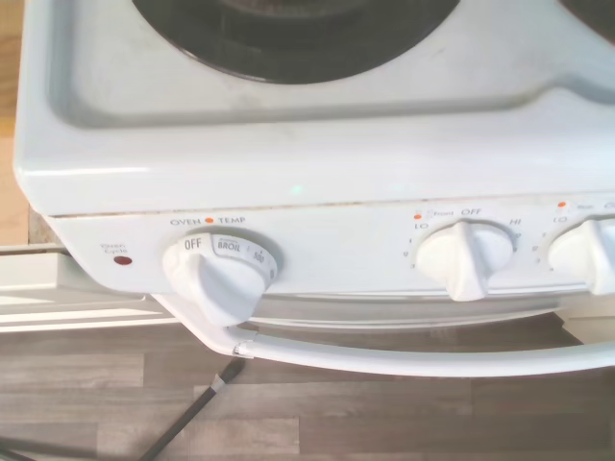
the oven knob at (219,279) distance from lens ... 0.29m
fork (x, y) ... Not found
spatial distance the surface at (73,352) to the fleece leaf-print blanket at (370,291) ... Not in frame
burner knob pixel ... (464,256)
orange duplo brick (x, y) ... No orange duplo brick in view
